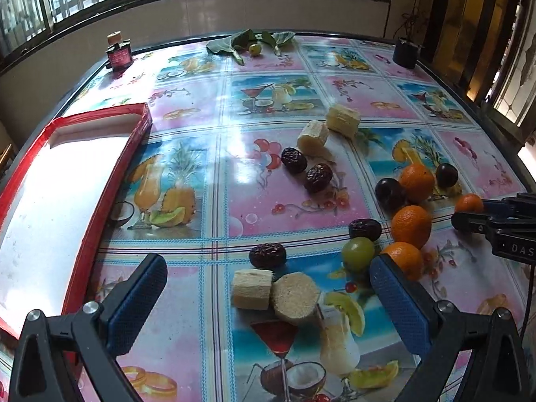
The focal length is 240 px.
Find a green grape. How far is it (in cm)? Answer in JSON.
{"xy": [358, 253], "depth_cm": 16.1}
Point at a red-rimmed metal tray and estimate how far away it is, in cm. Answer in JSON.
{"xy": [88, 171], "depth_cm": 23.1}
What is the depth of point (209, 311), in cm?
15.0
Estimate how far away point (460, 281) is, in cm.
15.4
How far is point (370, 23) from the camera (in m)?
1.089
